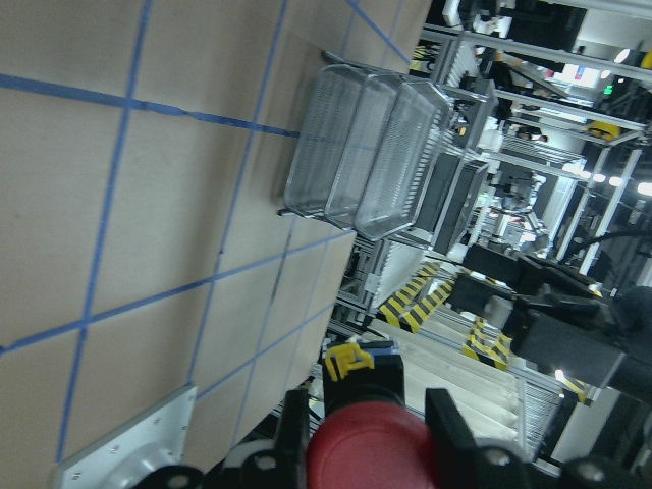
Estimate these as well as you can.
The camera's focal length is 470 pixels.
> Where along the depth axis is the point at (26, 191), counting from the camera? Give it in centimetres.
39.3 cm.
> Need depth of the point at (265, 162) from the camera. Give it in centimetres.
74.5 cm.
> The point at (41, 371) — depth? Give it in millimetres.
478 mm.
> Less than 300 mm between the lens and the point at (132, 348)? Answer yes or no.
No.
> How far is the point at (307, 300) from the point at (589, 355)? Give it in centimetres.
92.8 cm.
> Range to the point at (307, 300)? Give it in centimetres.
119.8 cm.
